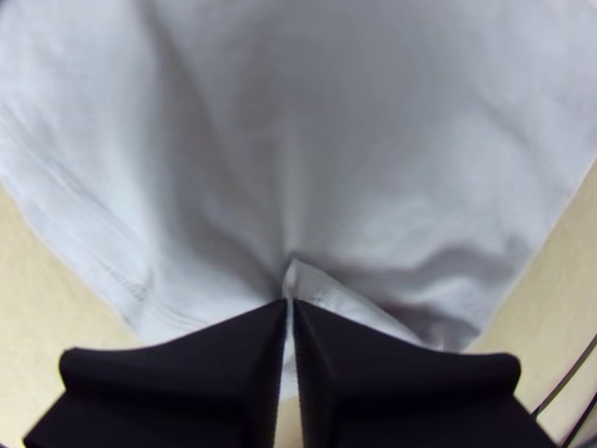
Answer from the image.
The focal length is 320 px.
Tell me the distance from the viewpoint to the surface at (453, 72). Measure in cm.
11.4 centimetres

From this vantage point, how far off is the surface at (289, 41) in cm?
10.2 centimetres

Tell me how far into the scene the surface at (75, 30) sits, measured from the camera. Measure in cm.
8.4 centimetres

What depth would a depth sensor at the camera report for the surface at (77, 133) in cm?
9.5 centimetres

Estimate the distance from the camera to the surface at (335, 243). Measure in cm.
11.9 centimetres

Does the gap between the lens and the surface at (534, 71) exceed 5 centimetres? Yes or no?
Yes

